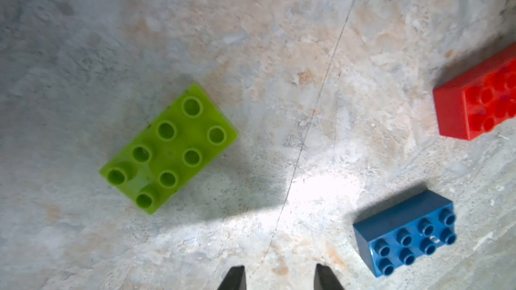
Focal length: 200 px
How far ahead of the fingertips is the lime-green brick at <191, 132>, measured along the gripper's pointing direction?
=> 3.1 centimetres
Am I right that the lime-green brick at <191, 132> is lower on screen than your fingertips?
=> No
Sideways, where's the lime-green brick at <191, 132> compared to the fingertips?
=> Left by 4.3 centimetres
